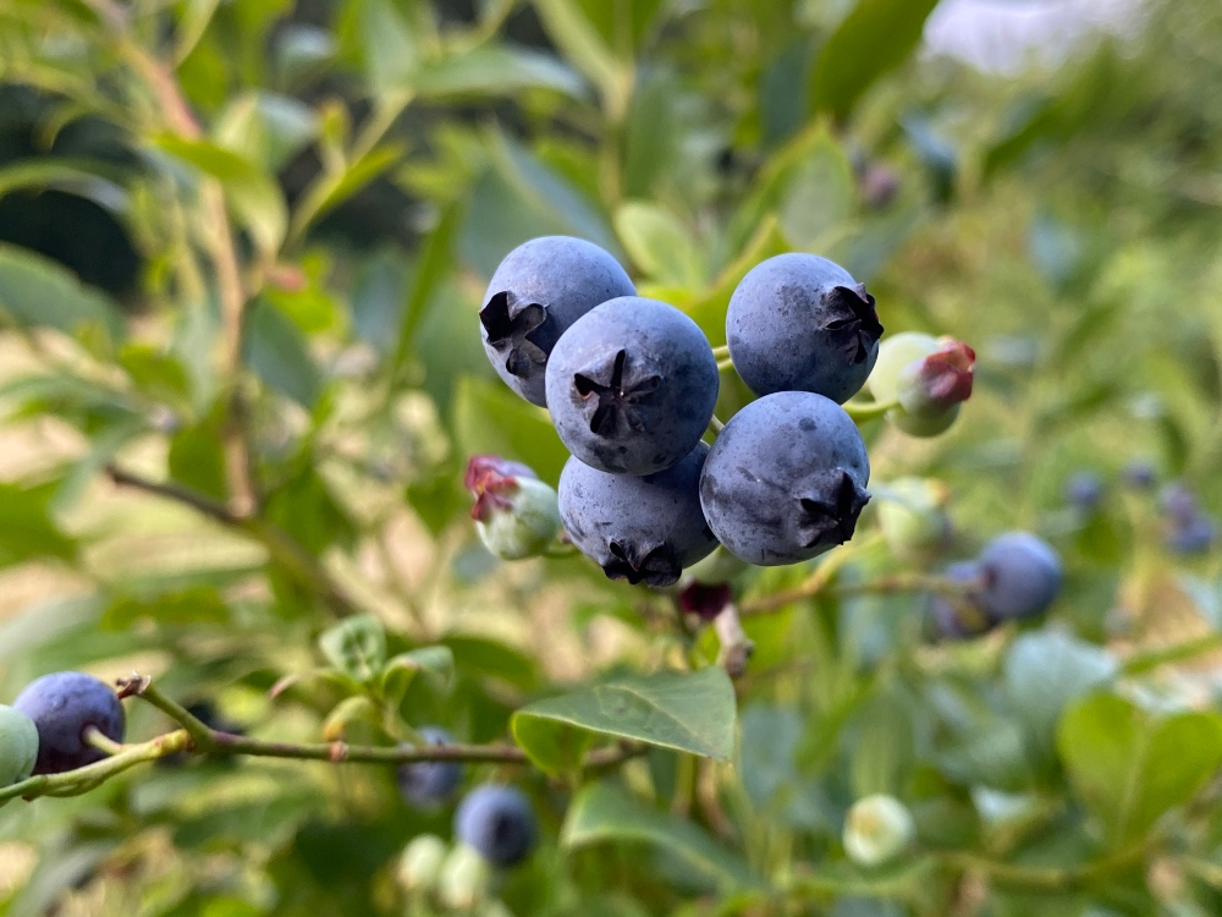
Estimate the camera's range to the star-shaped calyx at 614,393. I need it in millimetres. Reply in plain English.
I'd estimate 87 millimeters.

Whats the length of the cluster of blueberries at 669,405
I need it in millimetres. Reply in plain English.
It measures roughly 42 millimeters.

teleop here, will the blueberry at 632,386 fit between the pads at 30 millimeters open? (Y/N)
Y

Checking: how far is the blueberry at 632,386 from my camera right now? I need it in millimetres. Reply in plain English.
The depth is 86 millimeters.

